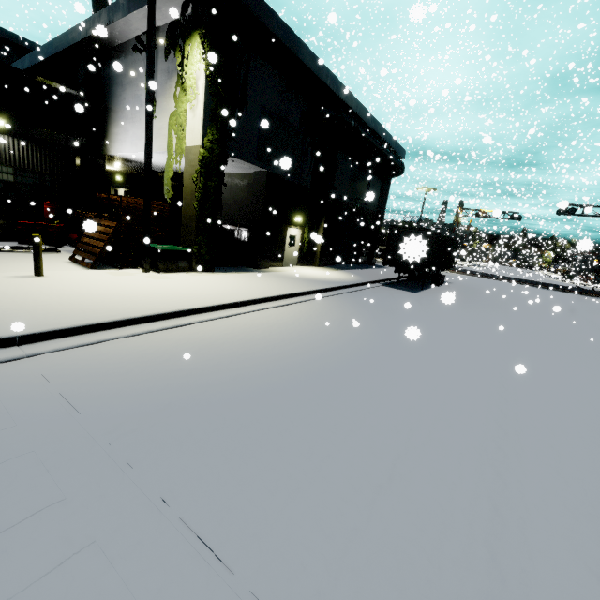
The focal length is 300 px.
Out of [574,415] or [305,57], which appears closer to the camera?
[574,415]

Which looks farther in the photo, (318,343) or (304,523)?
(318,343)

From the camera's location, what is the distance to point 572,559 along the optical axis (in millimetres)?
2715

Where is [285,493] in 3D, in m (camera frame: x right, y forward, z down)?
(-0.14, 2.98, 1.92)

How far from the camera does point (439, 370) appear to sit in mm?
6590

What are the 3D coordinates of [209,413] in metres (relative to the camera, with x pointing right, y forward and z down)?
(-1.21, 4.03, 1.53)

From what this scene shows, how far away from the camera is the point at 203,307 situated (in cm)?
796

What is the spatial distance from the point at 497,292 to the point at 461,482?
24581 mm

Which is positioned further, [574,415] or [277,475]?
[574,415]

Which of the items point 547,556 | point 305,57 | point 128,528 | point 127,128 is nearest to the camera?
point 128,528

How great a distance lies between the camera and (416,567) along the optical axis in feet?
8.11

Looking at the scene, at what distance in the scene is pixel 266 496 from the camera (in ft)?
9.57

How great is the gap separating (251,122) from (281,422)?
14.0 m

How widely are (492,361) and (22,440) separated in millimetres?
9059

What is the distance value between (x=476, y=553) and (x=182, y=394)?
380 centimetres

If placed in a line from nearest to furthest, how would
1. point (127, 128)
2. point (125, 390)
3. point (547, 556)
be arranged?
point (547, 556) → point (125, 390) → point (127, 128)

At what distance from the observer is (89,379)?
445 centimetres

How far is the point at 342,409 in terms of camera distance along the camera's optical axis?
459cm

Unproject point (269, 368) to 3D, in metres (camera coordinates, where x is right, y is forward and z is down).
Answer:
(-0.56, 5.56, 1.28)

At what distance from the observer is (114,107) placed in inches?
613

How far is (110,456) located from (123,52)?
62.4 ft

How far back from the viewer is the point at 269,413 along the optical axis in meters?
4.21

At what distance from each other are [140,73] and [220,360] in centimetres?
1557
